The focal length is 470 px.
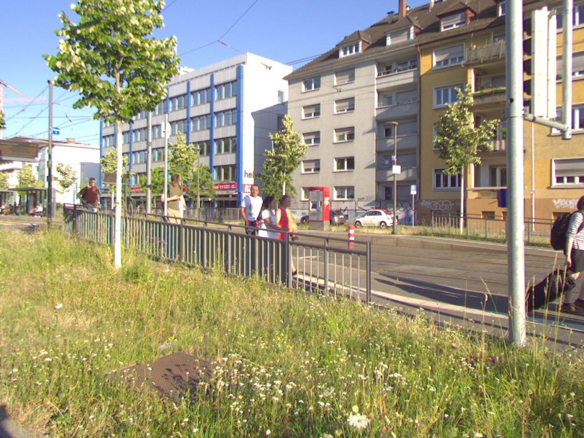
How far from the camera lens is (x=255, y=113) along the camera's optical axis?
184 ft

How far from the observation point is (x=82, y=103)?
292 inches

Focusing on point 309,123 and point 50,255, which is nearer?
point 50,255

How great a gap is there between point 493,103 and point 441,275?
2684 centimetres

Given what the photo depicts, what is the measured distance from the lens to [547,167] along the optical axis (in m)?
30.3

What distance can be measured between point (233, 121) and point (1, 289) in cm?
5493

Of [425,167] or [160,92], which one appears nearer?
[160,92]

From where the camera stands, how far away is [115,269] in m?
7.90

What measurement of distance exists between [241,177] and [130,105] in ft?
154

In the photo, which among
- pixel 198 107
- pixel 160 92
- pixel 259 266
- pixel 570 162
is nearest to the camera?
pixel 259 266

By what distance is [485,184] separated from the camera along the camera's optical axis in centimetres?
3548

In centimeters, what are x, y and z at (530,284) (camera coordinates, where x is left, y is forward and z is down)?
(-438, 862, 116)

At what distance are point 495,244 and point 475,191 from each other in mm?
19165

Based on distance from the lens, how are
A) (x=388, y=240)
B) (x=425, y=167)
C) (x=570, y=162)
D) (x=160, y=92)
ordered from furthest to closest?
(x=425, y=167) > (x=570, y=162) > (x=388, y=240) > (x=160, y=92)

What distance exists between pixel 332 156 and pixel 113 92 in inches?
1518

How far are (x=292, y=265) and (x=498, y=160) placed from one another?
3225 centimetres

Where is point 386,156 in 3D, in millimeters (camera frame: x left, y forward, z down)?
(-8753, 42600, -5585)

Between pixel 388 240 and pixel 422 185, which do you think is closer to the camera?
pixel 388 240

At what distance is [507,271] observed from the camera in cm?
1021

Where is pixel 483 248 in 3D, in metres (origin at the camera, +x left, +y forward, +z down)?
(-5.87, 14.27, 0.87)

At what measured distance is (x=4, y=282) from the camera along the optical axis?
25.5ft

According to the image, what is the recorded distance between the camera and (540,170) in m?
30.6

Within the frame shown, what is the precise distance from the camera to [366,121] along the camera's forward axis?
4259 centimetres
